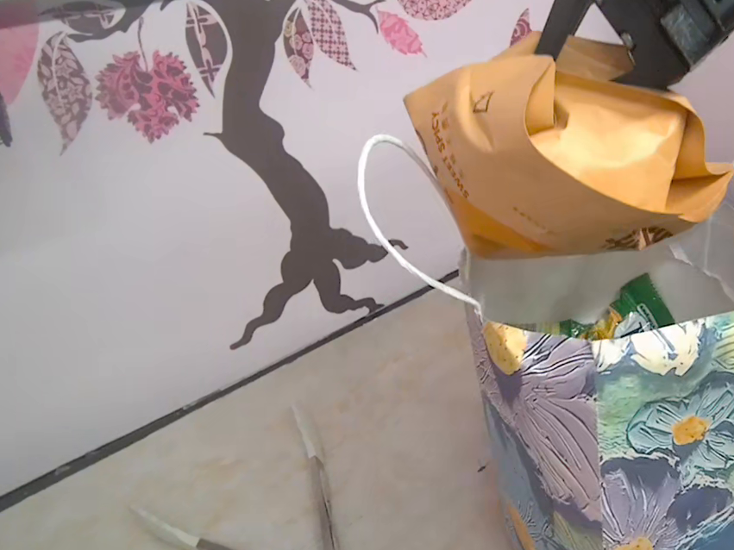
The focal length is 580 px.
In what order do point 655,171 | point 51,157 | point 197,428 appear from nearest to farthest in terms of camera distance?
point 655,171
point 51,157
point 197,428

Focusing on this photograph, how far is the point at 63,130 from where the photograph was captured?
0.633 metres

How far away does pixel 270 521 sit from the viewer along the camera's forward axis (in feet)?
1.816

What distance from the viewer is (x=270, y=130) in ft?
2.343

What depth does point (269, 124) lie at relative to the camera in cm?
71.2

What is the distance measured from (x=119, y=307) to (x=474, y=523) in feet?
1.432

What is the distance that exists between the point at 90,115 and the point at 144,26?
94mm

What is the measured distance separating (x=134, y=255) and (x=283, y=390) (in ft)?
0.663

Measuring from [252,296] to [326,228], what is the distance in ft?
0.387

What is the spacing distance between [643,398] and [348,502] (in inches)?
14.84

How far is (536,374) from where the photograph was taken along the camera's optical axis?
0.793 ft

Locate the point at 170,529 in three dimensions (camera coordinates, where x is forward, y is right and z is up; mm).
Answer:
(564, -161, -209)

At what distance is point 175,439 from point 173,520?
0.363 feet

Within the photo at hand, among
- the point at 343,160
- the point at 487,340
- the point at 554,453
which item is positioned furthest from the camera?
the point at 343,160

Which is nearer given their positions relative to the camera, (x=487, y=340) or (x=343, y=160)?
(x=487, y=340)

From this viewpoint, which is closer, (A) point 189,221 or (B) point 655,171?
(B) point 655,171

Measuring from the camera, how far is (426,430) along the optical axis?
1.937ft

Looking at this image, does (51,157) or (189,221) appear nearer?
(51,157)

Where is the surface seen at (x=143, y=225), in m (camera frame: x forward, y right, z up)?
(0.688, -0.218, 0.047)

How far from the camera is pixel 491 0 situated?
778 mm

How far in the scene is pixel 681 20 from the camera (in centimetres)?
19.3

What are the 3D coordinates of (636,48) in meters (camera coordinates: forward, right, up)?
(0.222, 0.111, 0.088)

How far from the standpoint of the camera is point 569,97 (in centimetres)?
22.7
